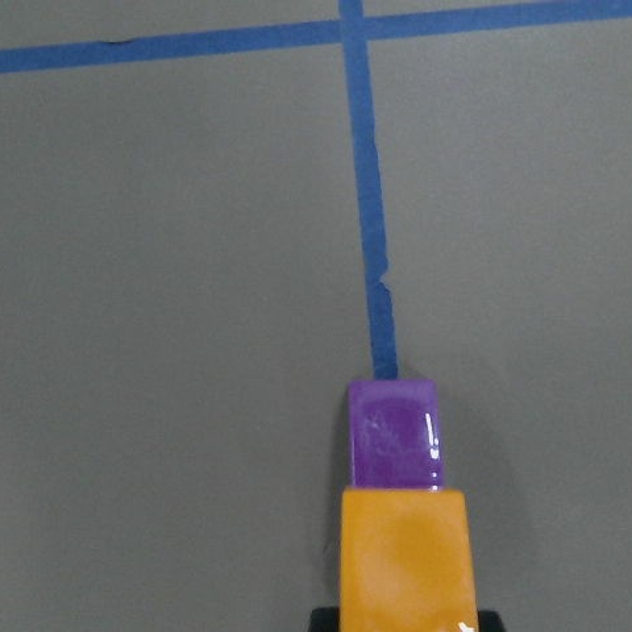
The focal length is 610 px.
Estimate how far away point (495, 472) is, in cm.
23.5
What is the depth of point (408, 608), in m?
0.147
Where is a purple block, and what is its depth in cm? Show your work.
Position in the image: (394, 414)
Edges: (351, 435), (438, 433)
Size in pixels = sqrt((438 - 351)**2 + (435 - 433)**2) = 87 px
Actual size ~ 3.0 cm
Depth = focal length * actual size / size in pixels = 610 * 3.0 / 87 = 21.0 cm
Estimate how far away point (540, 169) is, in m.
0.245
